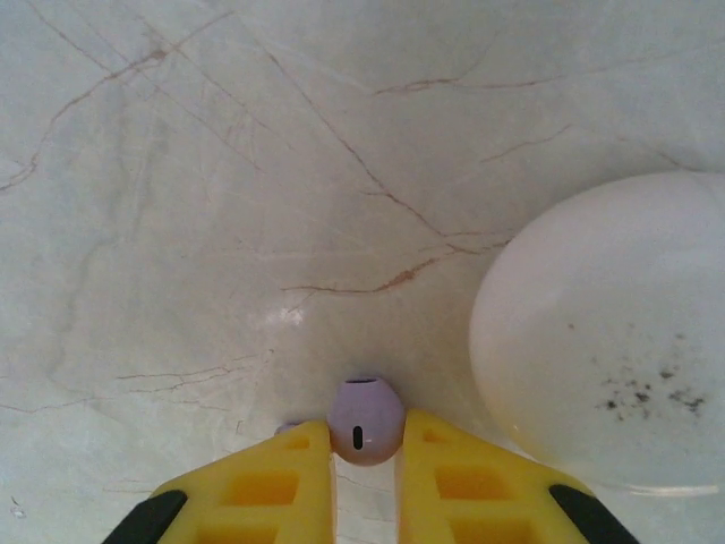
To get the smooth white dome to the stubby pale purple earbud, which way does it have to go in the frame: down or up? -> down
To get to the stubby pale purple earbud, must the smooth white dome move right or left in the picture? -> left
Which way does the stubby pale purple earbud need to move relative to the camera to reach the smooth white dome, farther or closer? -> closer
